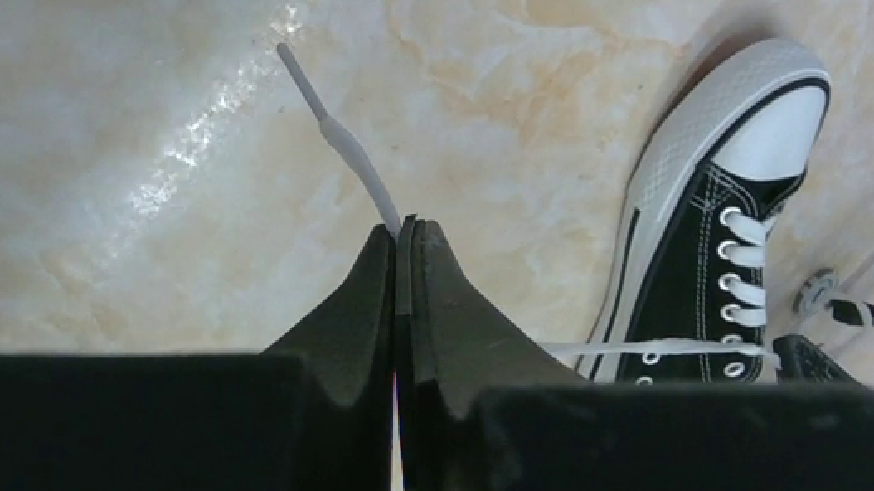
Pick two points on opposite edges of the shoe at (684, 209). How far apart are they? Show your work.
Actual size ≈ 6.2 cm
Opposite edges: (628, 195), (769, 230)
Size in pixels = √((769 − 628)² + (230 − 195)²) = 145 px
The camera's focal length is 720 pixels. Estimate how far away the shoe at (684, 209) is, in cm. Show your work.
Distance from the camera = focal length × actual size / size in pixels = 720 × 6.2 / 145 = 30.8 cm
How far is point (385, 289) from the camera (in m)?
0.10
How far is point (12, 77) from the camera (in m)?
0.19
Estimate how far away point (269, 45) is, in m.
0.21
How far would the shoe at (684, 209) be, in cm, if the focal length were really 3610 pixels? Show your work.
Distance from the camera = focal length × actual size / size in pixels = 3610 × 6.2 / 145 = 154.4 cm
